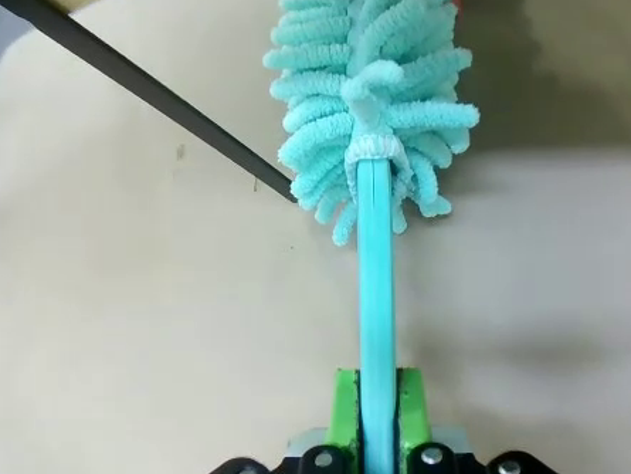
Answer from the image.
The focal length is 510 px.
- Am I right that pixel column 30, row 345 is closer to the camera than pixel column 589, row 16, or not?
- Nope.
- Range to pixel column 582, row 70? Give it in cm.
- It's about 20.3 cm away.
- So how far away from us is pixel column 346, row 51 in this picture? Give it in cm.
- 14.8 cm or so.
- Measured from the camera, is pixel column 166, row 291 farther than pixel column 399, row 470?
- Yep.
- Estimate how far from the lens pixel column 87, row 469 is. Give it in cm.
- I'd say 26.9 cm.
